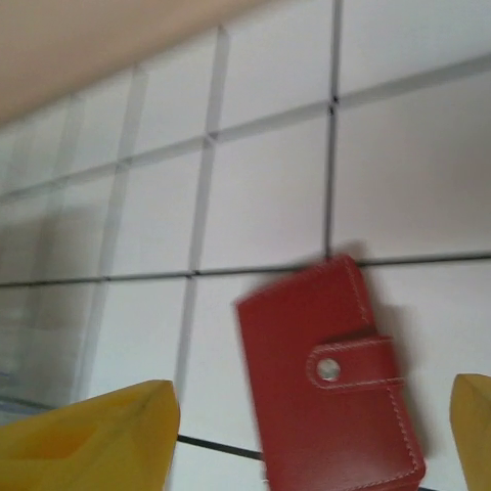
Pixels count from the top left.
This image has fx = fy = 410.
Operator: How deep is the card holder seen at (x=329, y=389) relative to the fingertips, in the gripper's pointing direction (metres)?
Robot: 0.069 metres
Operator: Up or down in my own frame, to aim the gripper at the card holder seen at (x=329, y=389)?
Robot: Down
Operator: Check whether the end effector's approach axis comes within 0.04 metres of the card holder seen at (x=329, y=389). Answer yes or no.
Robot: No
